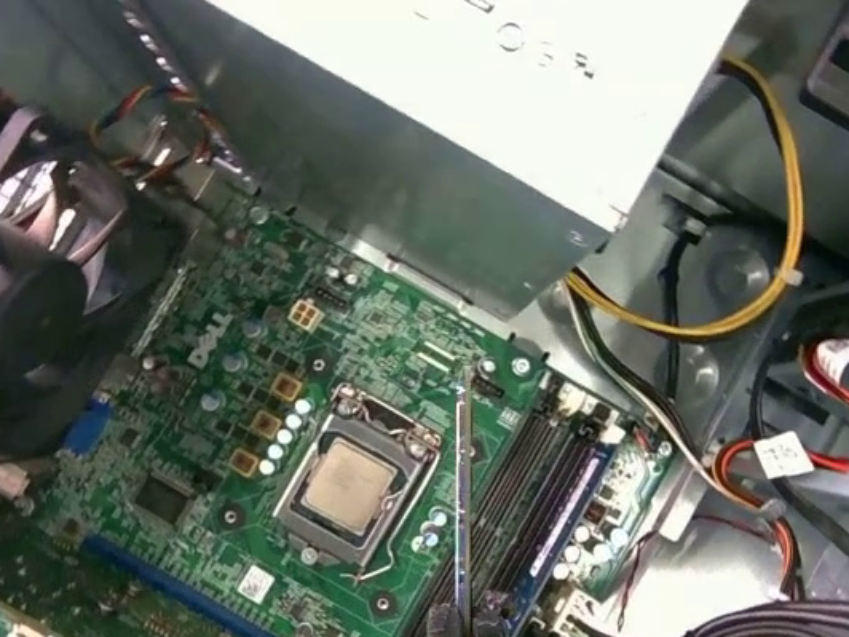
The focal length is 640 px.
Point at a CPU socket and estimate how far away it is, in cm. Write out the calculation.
Position in the image: (363, 473)
Endpoints: (321, 554), (394, 411)
Apparent size = sqrt((394 - 321)**2 + (554 - 411)**2) = 161 px
Actual size ~ 6.8 cm
Distance = focal length * actual size / apparent size = 640 * 6.8 / 161 = 27.0 cm
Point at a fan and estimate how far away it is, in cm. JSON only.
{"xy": [34, 296], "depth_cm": 16.6}
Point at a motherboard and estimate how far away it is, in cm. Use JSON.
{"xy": [232, 535], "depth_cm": 27.1}
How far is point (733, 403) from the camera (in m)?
0.285
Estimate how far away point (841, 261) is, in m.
0.279
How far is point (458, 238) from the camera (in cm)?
20.2
